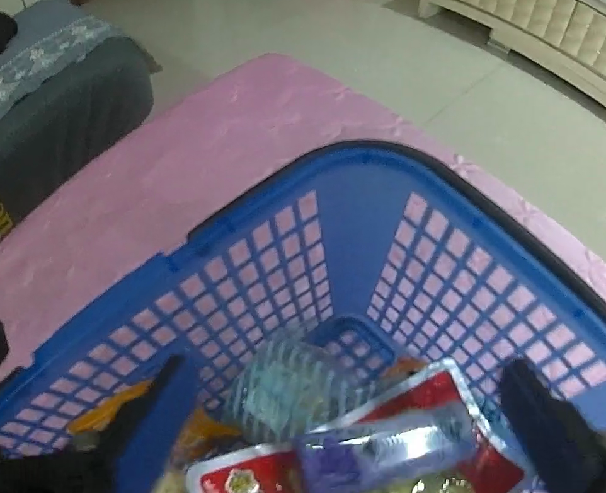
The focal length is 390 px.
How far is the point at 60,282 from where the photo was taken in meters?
0.273

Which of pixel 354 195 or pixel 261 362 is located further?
pixel 261 362

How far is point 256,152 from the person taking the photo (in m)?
0.329

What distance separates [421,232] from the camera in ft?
0.520

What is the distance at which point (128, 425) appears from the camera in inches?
3.12

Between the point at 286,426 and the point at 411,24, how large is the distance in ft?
4.997

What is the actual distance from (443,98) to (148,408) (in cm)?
115.4

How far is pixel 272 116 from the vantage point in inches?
13.94

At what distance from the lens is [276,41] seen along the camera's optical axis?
1244mm

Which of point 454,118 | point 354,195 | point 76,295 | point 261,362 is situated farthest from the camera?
point 454,118

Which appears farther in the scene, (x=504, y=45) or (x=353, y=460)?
(x=504, y=45)

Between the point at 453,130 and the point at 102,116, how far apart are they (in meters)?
0.856

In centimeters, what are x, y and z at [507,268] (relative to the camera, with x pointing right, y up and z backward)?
(7.6, -0.8, -13.0)

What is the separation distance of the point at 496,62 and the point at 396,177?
133.1 centimetres

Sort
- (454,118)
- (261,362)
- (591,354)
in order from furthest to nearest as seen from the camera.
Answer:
(454,118) > (261,362) > (591,354)

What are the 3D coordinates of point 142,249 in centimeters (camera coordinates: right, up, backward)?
(-12.7, -0.2, -28.5)

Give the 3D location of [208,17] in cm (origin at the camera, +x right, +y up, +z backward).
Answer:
(-43.1, 97.6, -141.5)

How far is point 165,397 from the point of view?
9.3 centimetres

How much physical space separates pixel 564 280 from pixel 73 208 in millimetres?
367

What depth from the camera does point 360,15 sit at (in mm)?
1327

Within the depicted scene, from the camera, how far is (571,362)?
0.120m

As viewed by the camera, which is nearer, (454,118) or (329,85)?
(329,85)

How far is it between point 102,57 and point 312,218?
57.0 centimetres
